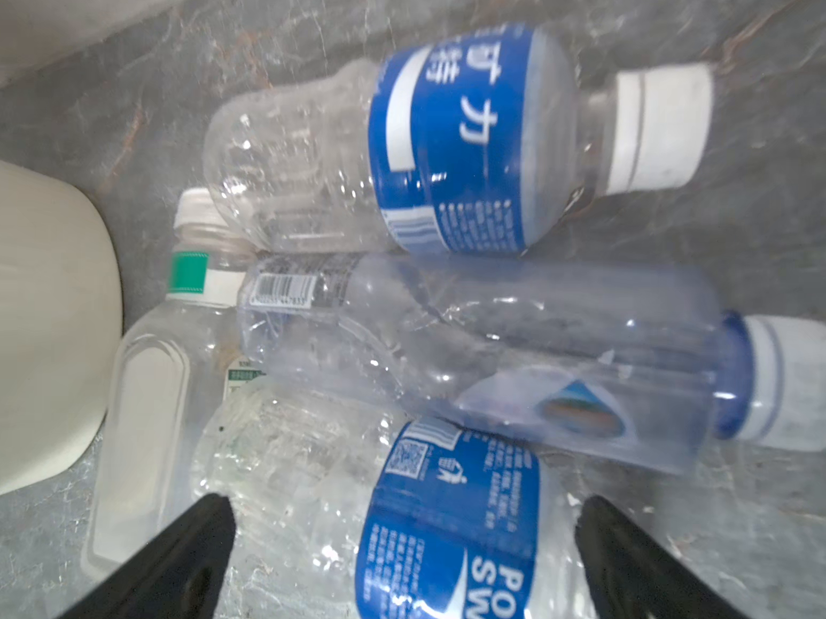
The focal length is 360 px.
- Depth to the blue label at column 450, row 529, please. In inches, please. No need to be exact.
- 4 in
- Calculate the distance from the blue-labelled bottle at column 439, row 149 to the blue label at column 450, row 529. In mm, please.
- 98 mm
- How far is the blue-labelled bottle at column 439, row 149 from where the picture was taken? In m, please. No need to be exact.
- 0.10 m
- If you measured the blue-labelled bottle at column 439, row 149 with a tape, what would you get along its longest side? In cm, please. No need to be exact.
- 16 cm
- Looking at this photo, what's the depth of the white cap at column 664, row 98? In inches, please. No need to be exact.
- 4 in
